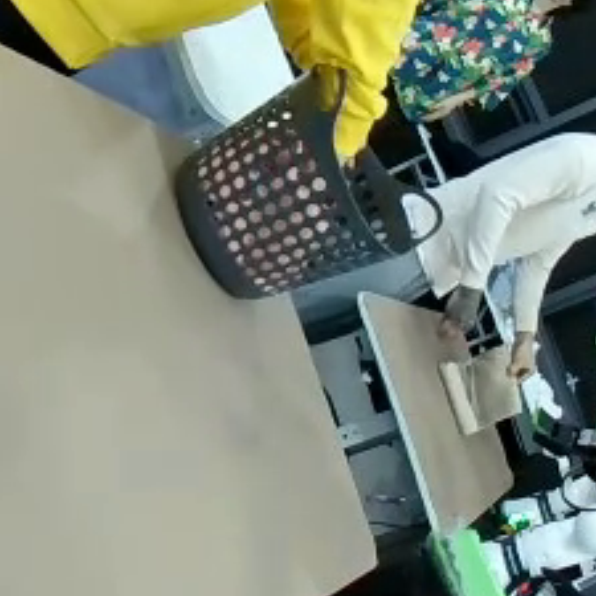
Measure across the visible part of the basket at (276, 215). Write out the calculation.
Real size ~ 20.6 cm
Edge pixels: (243, 121), (345, 272)
Apparent size = sqrt((345 - 243)**2 + (272 - 121)**2) = 182 px
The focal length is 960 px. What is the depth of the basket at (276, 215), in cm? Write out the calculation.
Depth = focal length * real size / apparent size = 960 * 20.6 / 182 = 108.7 cm
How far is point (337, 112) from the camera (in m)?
0.97
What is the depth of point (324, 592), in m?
1.03
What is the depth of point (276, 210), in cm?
102.9
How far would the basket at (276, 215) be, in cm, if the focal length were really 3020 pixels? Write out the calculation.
Depth = focal length * real size / apparent size = 3020 * 20.6 / 182 = 341.8 cm
